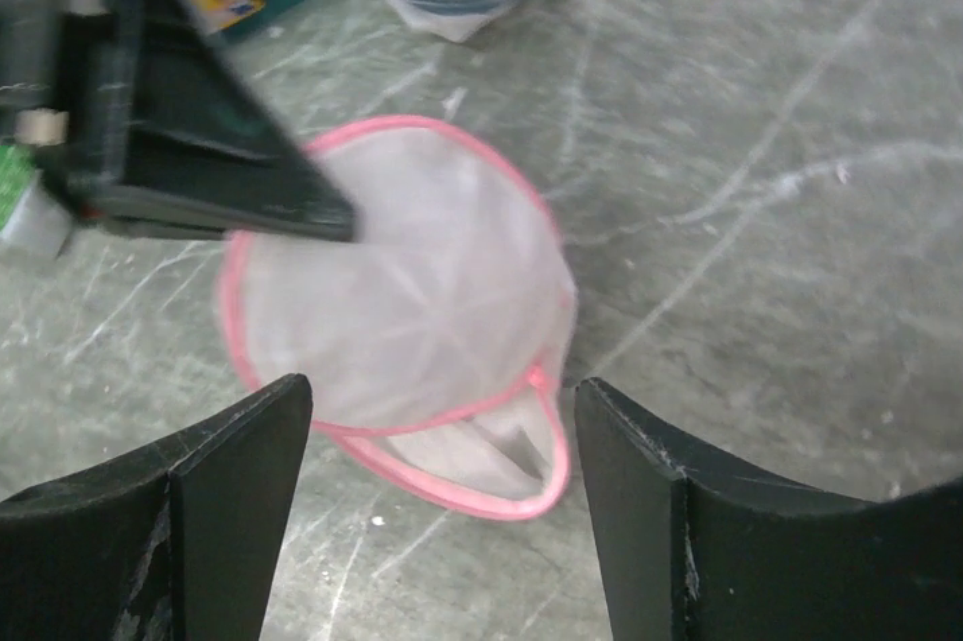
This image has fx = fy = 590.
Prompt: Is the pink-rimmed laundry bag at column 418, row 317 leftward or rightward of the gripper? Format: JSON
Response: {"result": "left"}

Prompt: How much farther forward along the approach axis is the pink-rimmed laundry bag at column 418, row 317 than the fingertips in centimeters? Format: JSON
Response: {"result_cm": 7.0}

